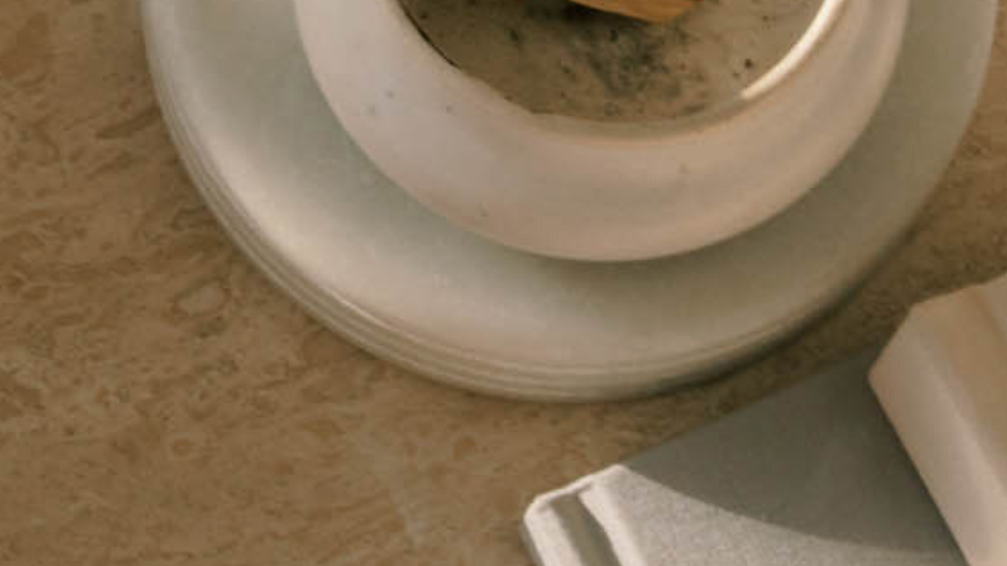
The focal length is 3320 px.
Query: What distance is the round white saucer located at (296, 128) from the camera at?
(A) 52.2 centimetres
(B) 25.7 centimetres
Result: (A)
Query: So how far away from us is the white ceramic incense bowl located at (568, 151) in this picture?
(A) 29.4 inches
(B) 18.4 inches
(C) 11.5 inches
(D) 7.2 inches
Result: (B)
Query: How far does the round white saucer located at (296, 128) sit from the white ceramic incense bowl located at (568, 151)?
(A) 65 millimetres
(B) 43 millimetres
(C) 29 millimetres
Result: (A)
